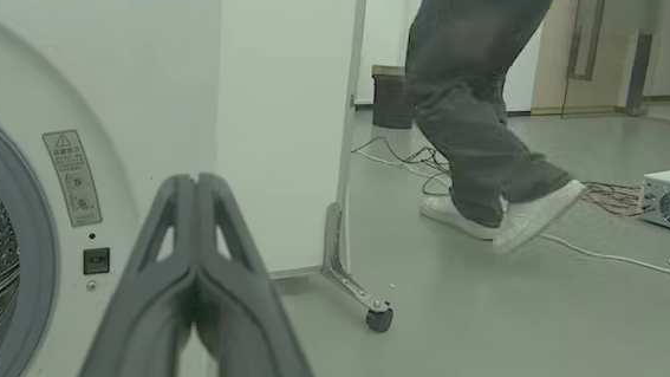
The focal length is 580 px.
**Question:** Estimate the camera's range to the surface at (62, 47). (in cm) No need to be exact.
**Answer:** ~36 cm

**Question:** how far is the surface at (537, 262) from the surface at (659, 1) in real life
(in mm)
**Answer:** ~3189 mm

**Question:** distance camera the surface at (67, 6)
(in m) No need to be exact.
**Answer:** ~0.36 m

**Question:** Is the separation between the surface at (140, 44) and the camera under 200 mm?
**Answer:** no

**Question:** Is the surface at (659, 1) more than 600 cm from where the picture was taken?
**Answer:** no

